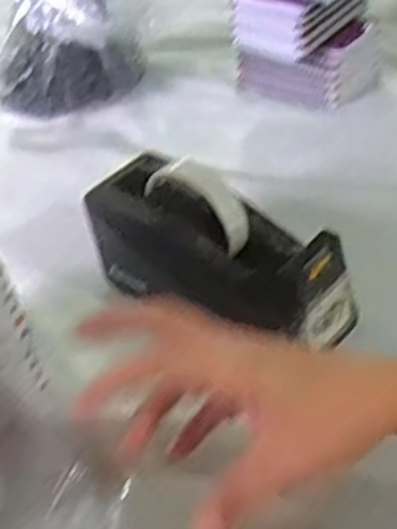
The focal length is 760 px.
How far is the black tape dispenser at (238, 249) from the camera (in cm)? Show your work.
Edges: (84, 207), (349, 279)
True size ~ 20.5 cm
Size in the image = sqrt((349 - 84)**2 + (279 - 207)**2) = 275 px
Depth = focal length * true size / size in the image = 760 * 20.5 / 275 = 56.7 cm
